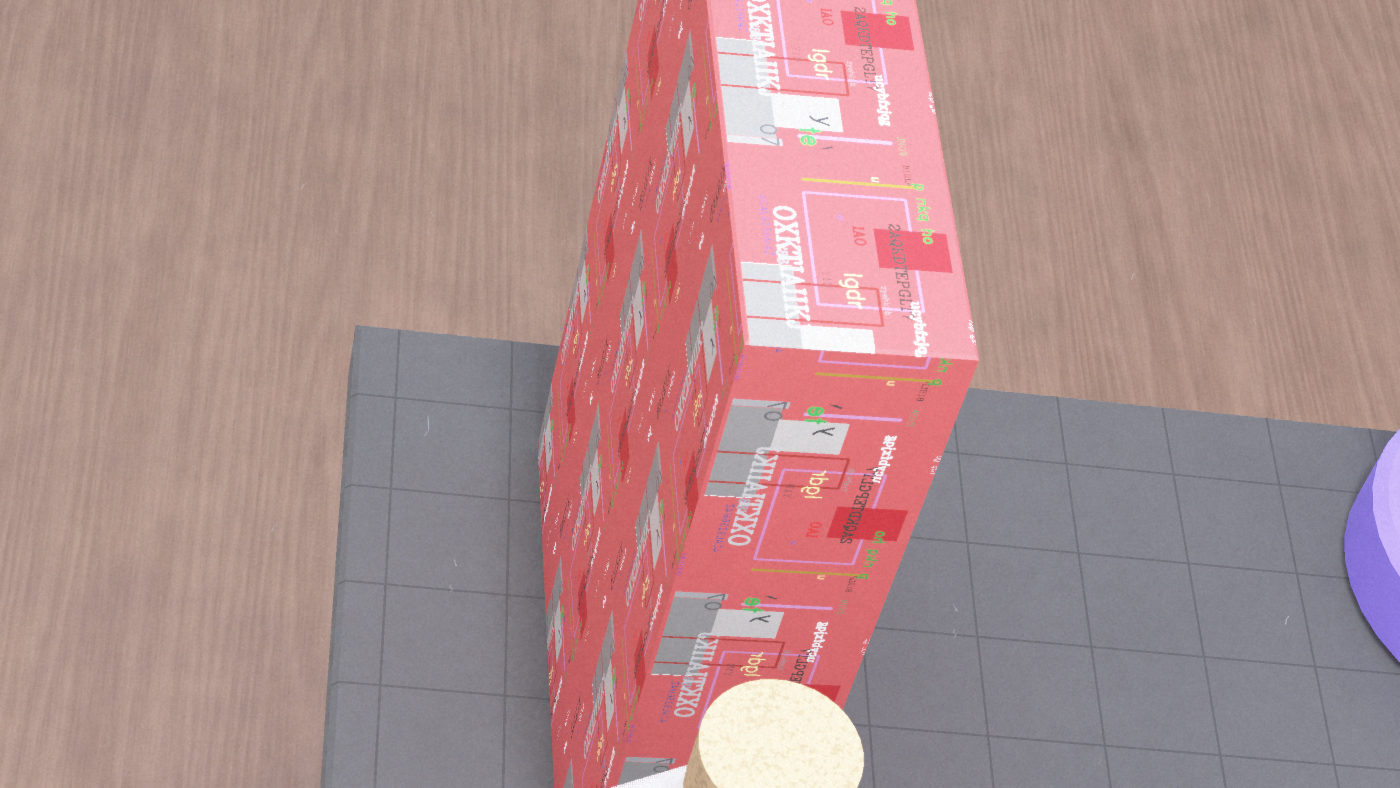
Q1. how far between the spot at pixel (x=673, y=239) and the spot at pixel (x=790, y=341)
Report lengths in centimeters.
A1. around 10.0 centimetres

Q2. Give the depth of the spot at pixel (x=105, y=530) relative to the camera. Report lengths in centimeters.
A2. around 204.7 centimetres

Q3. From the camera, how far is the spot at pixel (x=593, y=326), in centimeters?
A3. around 85.8 centimetres

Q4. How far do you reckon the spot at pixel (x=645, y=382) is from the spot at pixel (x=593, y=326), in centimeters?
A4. around 9.7 centimetres

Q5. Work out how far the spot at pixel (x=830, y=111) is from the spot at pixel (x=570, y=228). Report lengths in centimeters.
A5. around 163.0 centimetres

